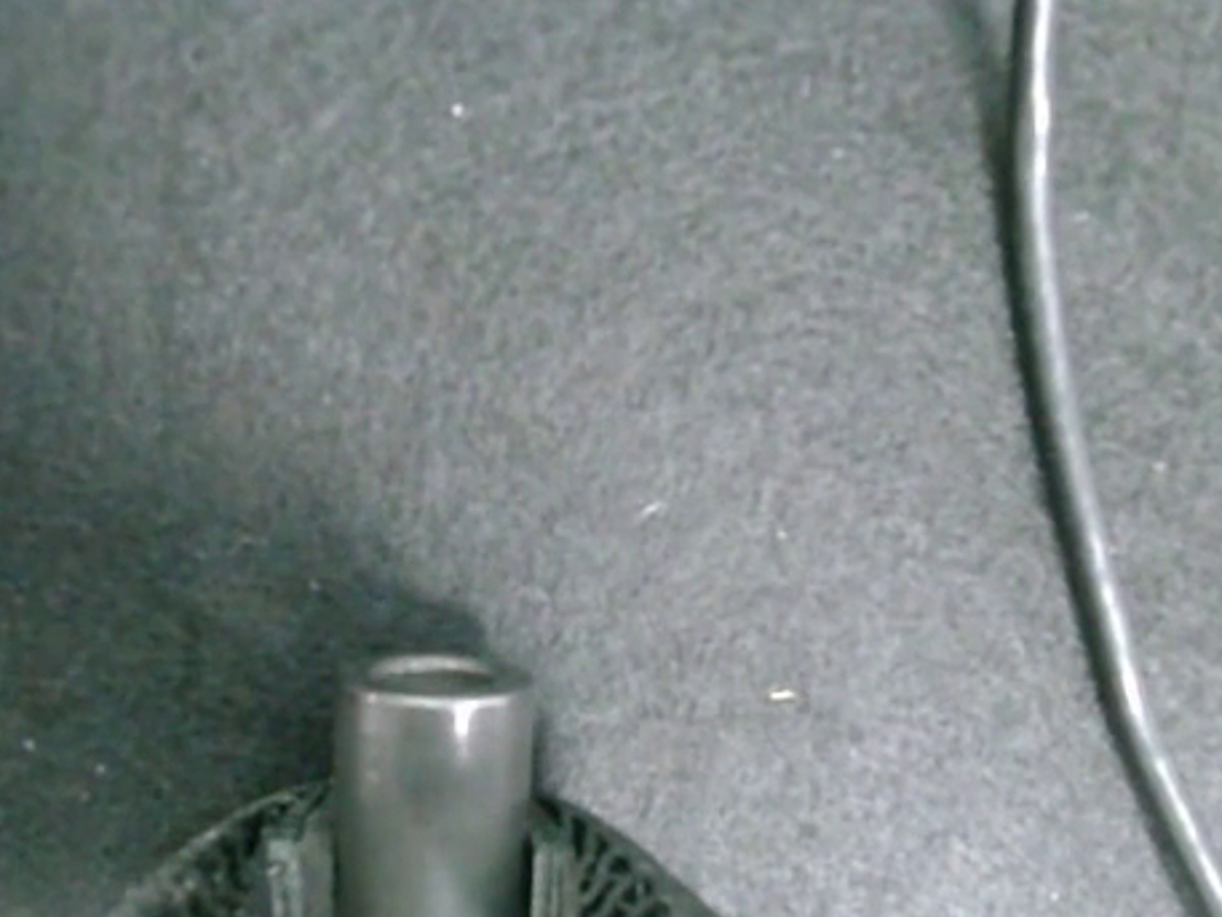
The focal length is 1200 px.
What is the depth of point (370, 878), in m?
0.110
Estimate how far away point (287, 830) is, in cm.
11.1
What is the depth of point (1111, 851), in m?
0.132
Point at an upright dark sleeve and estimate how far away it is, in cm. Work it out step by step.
Position in the image: (437, 856)
Edge pixels: (335, 860), (528, 860)
Size in pixels = 528 - 335 = 193 px
Actual size: about 1.8 cm
Distance = focal length * actual size / size in pixels = 1200 * 1.8 / 193 = 11.2 cm
